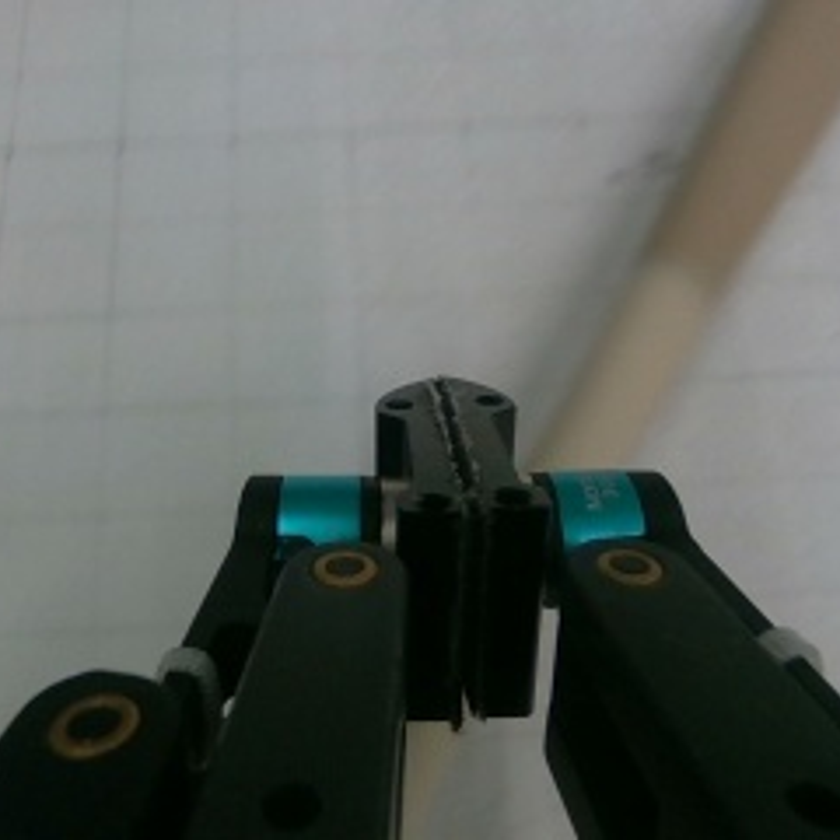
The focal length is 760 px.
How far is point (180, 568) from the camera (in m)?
0.132
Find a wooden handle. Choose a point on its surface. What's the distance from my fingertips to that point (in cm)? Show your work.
Where the fingertips would meet: pixel (420, 463), depth ≈ 11.2 cm
Wooden handle: pixel (701, 264), depth ≈ 14.8 cm
Ahead = object depth − fingertip depth = 14.8 − 11.2 = 3.6 cm
Right of the fingertips ≈ 5.8 cm
Down from the fingertips ≈ -3.7 cm
Straight-line distance = √(ahead² + right² + down²) = √(3.6² + 5.8² + (-3.7)²) = 7.8 cm
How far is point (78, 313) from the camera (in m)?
0.147
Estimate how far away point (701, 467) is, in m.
0.135
